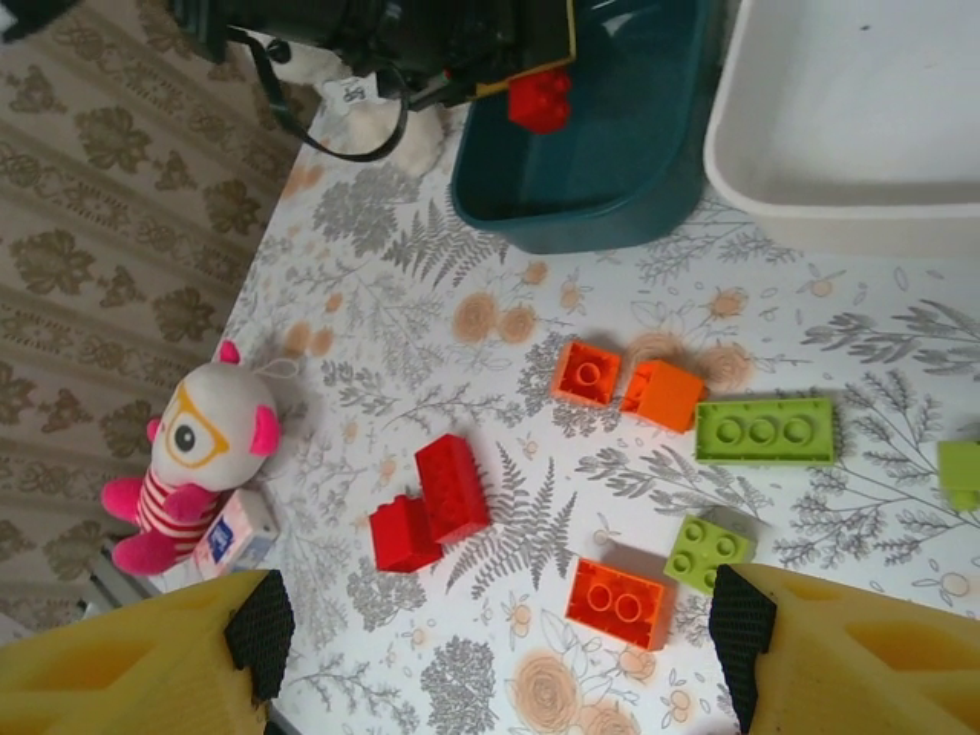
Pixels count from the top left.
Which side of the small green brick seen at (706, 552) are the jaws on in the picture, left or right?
left
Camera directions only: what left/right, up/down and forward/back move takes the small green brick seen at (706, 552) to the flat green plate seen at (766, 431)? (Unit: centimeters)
3.4 to the right, 5.7 up, 1.2 forward
